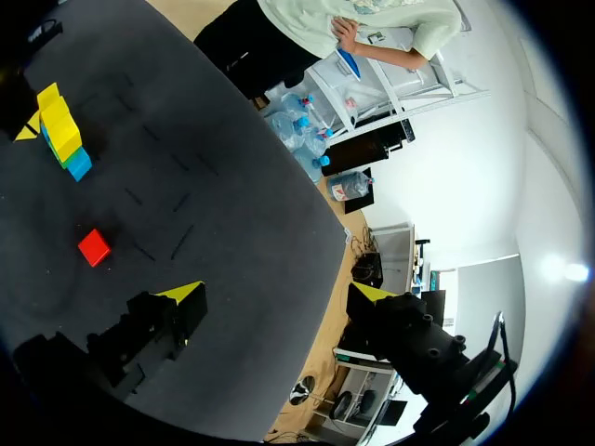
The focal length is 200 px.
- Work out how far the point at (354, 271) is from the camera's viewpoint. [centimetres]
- 191.8 centimetres from the camera.
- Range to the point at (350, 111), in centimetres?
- I'd estimate 130.7 centimetres.
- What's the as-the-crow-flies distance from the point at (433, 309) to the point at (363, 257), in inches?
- My estimate is 43.1 inches.
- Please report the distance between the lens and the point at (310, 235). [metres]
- That's 0.441 metres.
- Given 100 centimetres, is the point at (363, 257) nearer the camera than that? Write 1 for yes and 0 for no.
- 0
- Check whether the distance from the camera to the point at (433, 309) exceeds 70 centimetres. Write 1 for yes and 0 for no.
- 1
